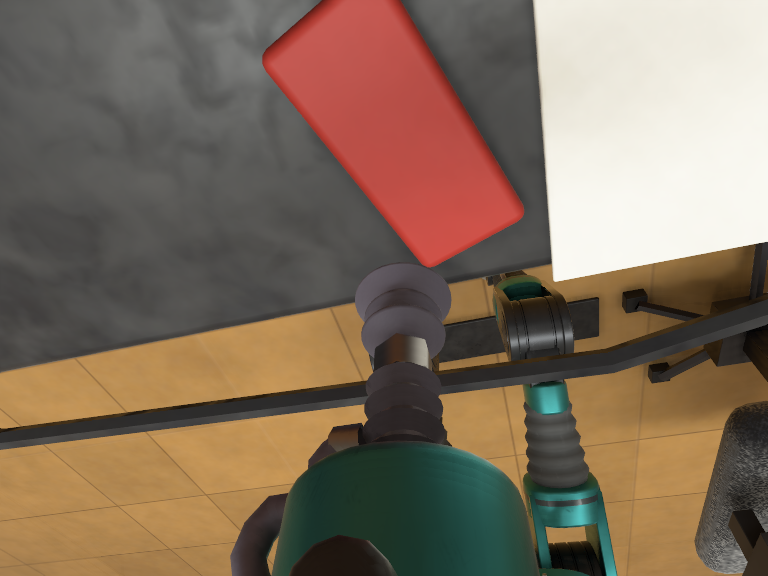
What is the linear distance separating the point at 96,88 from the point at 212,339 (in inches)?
47.89

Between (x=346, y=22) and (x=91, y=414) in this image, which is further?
(x=91, y=414)

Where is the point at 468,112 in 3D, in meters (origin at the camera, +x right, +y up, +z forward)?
(0.038, 0.079, 0.215)

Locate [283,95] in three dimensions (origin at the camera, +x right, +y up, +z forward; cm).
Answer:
(-4.4, 8.5, 21.2)

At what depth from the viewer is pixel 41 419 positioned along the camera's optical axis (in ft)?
5.269

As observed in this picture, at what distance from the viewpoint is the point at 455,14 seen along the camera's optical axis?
191mm

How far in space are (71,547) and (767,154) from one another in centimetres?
285.7

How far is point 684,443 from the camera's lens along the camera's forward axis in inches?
63.04

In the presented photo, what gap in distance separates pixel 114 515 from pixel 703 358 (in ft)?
7.341

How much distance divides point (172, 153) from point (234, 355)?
1234mm

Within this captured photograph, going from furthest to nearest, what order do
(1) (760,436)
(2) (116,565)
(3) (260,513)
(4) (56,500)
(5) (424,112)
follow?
1. (2) (116,565)
2. (4) (56,500)
3. (1) (760,436)
4. (5) (424,112)
5. (3) (260,513)

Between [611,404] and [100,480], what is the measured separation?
186.2cm

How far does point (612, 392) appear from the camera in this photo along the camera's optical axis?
4.759 ft

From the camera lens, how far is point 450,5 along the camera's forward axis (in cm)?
18.9

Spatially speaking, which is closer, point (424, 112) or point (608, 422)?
point (424, 112)

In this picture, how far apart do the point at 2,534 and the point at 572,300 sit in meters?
2.602

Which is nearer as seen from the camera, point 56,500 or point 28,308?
point 28,308

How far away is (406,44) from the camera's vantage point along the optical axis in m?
0.188

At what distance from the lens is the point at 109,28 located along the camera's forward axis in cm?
19.7

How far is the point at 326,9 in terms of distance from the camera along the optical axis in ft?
0.595

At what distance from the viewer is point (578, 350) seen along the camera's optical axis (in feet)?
4.409

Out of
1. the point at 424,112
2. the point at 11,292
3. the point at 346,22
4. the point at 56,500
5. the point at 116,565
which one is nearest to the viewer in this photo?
the point at 346,22

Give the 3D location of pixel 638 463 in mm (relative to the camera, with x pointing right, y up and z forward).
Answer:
(890, -614, 1680)
